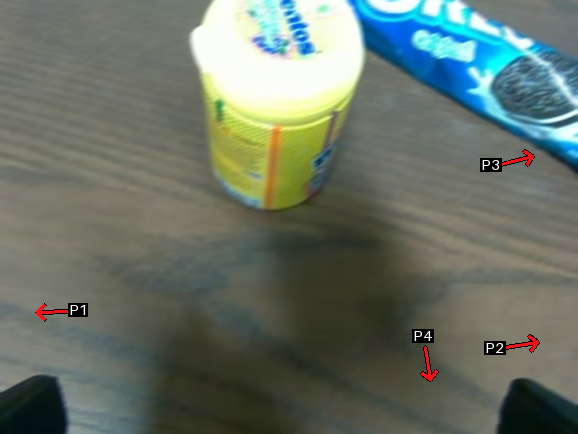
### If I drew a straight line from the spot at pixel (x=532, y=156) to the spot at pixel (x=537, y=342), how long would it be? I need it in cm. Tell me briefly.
I'd say 10.0 cm.

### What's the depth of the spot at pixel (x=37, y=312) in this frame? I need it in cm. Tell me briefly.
Roughly 19.8 cm.

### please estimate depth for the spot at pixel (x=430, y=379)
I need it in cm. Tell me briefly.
Close to 20.2 cm.

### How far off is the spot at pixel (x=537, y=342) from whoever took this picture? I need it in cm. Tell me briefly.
It's roughly 21.3 cm from the lens.

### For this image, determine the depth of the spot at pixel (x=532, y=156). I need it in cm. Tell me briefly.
25.5 cm, roughly.

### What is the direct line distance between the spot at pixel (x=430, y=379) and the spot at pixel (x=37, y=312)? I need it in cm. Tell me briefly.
roughly 17.1 cm

